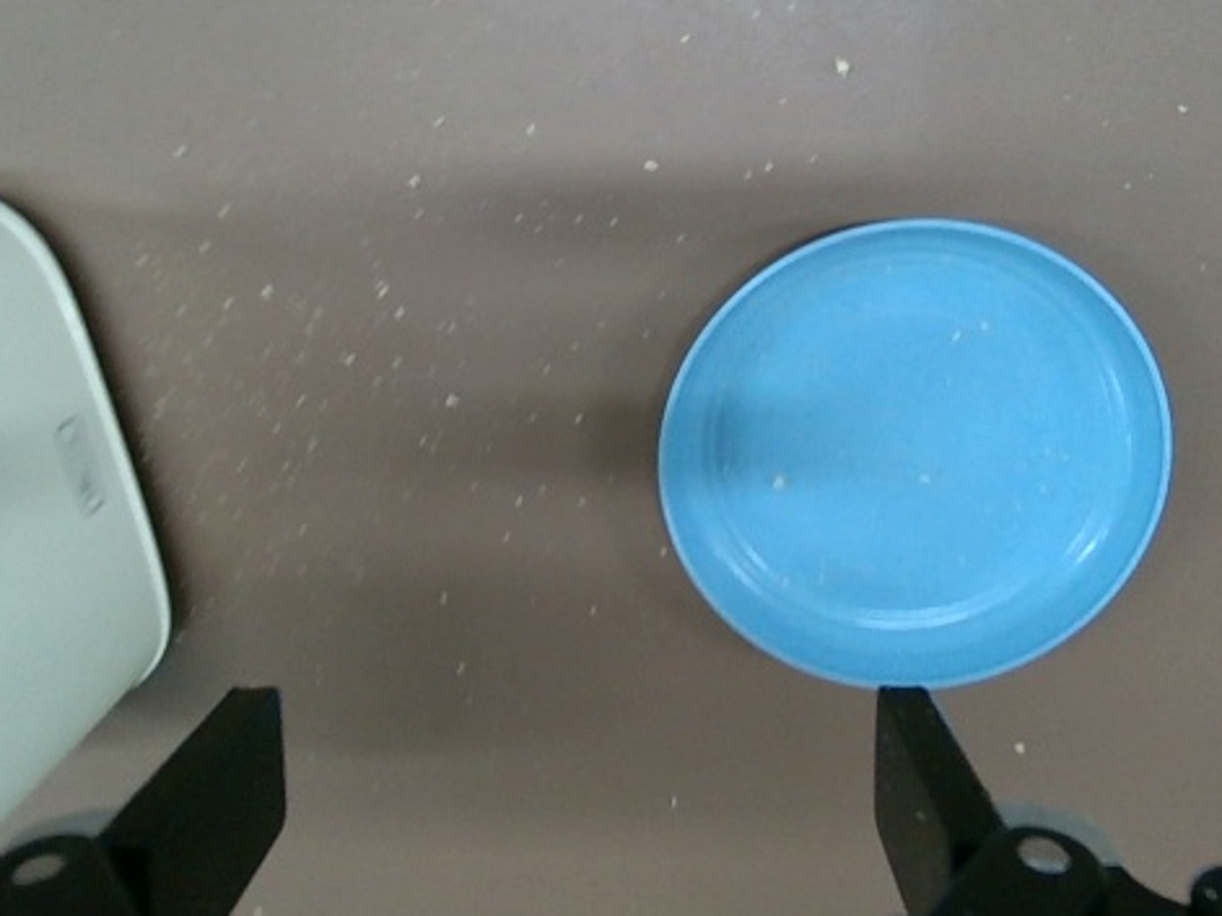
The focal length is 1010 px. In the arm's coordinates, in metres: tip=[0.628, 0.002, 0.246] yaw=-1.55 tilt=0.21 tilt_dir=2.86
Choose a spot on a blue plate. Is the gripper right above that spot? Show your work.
Blue plate: at (917, 419)
Spot straight below the gripper: (660, 304)
Gap right in the image ≈ 0.103 m
Gap up in the image ≈ -0.045 m
Image right, in the arm's axes = (cos(yaw), sin(yaw)) = (cos(-1.55), sin(-1.55)) = (0.021, -1.000)
Image up, in the arm's axes = (-sin(yaw), cos(yaw)) = (1.000, 0.021)
Move = gap right * image right + gap up * image up = 0.103 * (0.021, -1.000) + (-0.045) * (1.000, 0.021) = (-0.043, -0.104) m
New position = tip + move = (0.628, 0.002) + (-0.043, -0.104) = (0.585, -0.102) m
Length of the move = sqrt((-0.043)^2 + (-0.104)^2) = 0.113 m
Lined up (within 0.02 m)? 0.113 >= 0.02, so no
